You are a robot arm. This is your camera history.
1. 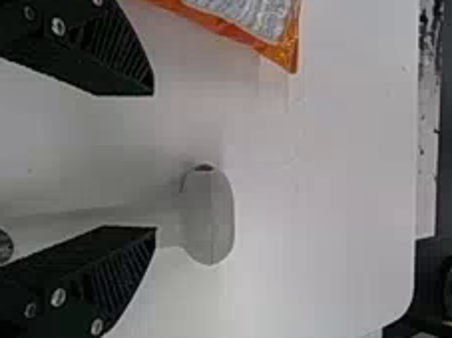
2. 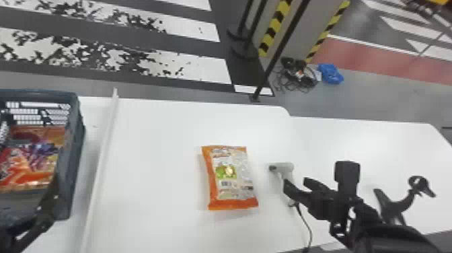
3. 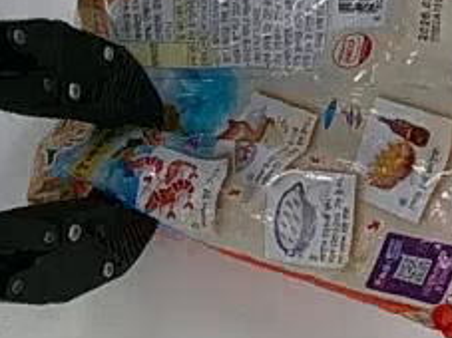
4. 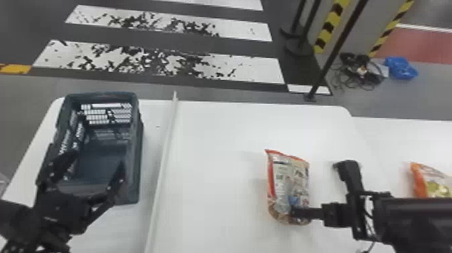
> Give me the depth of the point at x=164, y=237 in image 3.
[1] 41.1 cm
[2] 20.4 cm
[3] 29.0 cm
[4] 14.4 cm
[2]
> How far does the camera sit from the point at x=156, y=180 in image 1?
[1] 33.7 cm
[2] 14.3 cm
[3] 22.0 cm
[1]
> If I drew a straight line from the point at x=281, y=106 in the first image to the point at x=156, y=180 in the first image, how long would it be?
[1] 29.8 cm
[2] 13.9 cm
[2]
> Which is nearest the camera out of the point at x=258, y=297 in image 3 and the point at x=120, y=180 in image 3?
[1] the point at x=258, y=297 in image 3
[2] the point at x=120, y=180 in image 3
[2]
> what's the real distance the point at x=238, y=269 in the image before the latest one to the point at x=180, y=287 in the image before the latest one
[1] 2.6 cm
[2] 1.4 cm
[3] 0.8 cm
[1]
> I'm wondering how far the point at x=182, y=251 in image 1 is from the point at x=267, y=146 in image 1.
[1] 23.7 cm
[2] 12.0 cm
[2]
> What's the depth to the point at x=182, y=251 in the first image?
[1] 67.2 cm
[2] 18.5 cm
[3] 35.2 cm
[3]
